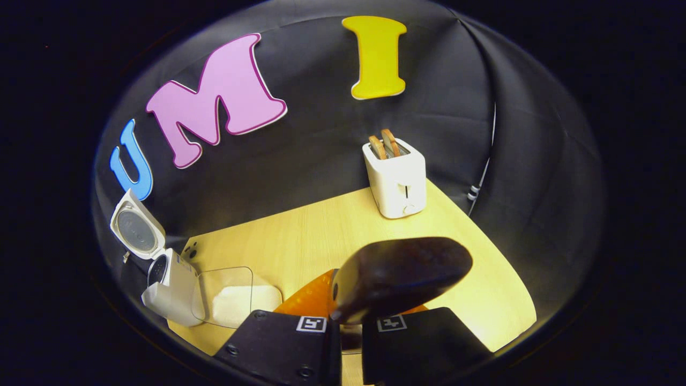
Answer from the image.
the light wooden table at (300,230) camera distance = 50 centimetres.
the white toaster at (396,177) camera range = 35 centimetres.
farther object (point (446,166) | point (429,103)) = Point (446,166).
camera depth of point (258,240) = 50 centimetres.
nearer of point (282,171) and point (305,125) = Point (305,125).
